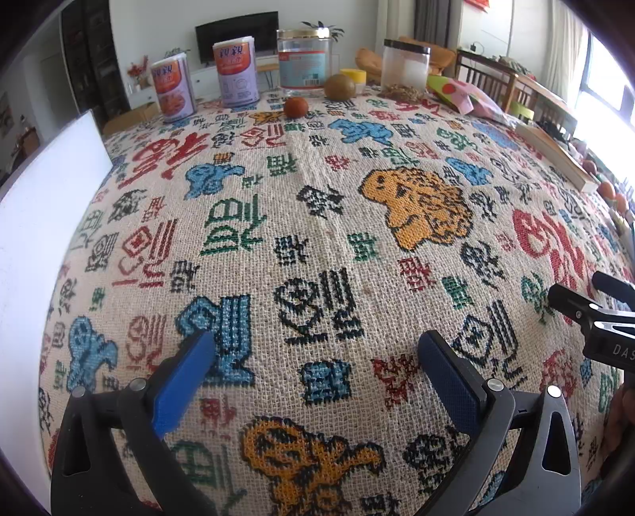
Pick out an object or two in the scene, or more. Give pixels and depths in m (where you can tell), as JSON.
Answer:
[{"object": "patterned tablecloth", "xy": [318, 254], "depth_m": 0.141}, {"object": "yellow-lidded cup", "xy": [354, 77], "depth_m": 0.315}, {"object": "plastic canister", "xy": [405, 66], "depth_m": 0.295}, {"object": "white board", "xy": [36, 238]}, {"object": "small reddish-orange fruit", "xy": [296, 107], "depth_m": 0.259}, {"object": "clear jar", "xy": [304, 64]}]

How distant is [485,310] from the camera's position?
0.117m

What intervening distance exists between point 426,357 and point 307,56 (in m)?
0.404

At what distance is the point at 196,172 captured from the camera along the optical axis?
0.668 ft

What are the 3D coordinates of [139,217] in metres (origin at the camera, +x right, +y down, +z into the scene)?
(-0.151, -0.039, 0.170)

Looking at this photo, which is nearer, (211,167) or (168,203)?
(168,203)

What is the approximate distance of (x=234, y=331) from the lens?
0.375 ft

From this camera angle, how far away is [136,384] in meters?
0.060

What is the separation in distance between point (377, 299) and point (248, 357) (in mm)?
71

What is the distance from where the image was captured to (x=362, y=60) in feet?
4.500

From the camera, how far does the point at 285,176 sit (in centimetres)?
19.1

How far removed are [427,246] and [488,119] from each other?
454mm

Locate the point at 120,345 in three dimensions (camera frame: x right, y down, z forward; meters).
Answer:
(-0.114, 0.048, 0.105)

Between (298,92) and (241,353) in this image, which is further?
(298,92)

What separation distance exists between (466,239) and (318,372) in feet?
0.440

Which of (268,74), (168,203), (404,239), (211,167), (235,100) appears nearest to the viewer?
(404,239)

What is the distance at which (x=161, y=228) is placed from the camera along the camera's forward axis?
0.160 metres

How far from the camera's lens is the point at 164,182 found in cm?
19.8
